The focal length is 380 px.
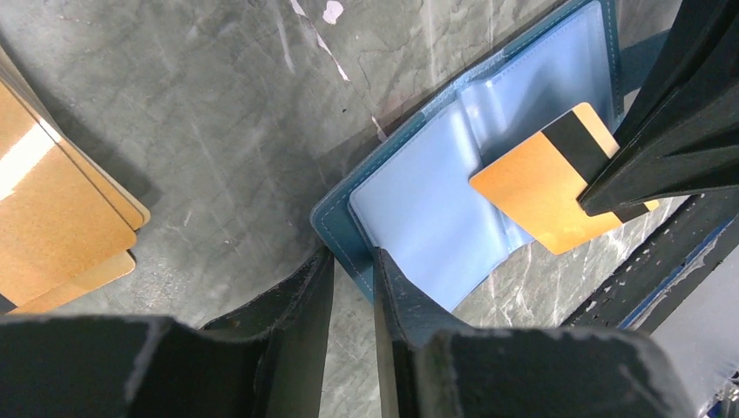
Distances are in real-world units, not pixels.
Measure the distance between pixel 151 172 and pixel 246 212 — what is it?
0.032m

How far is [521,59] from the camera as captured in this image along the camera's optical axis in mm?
151

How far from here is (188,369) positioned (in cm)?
3.8

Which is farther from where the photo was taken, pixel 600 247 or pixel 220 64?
pixel 600 247

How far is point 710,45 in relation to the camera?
4.88 inches

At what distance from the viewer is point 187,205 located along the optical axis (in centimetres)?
12.3

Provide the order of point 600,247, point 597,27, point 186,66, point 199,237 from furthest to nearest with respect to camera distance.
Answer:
1. point 600,247
2. point 597,27
3. point 199,237
4. point 186,66

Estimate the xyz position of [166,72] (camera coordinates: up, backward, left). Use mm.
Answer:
(39, -106, 57)

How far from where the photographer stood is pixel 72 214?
0.100m

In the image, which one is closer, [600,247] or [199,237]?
[199,237]

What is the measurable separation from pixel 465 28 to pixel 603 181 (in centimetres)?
8.7

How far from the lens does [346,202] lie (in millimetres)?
142

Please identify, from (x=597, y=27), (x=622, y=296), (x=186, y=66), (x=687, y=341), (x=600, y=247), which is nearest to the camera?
(x=186, y=66)

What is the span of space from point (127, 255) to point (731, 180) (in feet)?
0.727

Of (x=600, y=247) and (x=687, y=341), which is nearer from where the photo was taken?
(x=600, y=247)

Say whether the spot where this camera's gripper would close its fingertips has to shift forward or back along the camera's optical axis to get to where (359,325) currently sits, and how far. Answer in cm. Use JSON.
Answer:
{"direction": "forward", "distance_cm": 3.1}

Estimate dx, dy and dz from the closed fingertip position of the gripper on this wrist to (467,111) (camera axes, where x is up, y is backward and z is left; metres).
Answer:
(0.058, -0.002, -0.046)

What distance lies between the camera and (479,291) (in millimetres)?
210

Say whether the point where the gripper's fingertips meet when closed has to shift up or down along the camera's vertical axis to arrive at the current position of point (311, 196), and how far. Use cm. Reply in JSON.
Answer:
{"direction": "up", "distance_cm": 2.3}

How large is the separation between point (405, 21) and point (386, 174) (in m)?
0.055

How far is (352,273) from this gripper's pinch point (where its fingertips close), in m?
0.009

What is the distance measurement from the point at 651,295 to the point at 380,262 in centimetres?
30.4

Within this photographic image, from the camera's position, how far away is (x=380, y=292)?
0.104 metres

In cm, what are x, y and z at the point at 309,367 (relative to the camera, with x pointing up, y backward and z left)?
(-3.8, -9.2, 1.4)

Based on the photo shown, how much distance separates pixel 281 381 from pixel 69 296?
0.095 m

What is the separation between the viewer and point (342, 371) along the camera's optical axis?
7.38 inches

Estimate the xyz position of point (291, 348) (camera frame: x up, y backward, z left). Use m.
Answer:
(-0.026, -0.071, 0.015)
